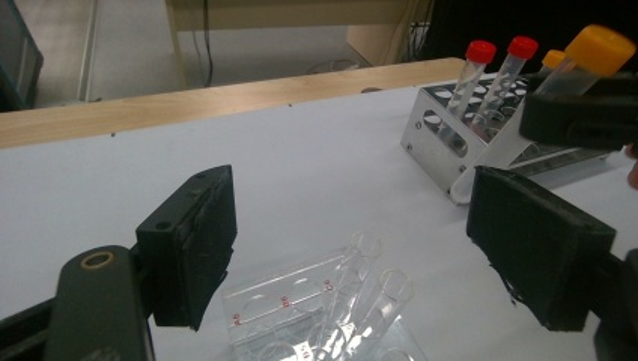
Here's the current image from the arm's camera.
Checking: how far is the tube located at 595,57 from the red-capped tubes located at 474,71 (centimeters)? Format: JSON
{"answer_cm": 15.7}
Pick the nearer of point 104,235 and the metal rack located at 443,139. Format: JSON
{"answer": "point 104,235"}
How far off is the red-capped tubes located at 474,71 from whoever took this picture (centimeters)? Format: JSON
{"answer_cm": 27.9}
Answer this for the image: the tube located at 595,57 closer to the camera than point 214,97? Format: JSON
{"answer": true}
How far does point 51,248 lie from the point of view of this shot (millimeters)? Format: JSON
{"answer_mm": 241}
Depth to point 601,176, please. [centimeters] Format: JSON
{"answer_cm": 37.9}
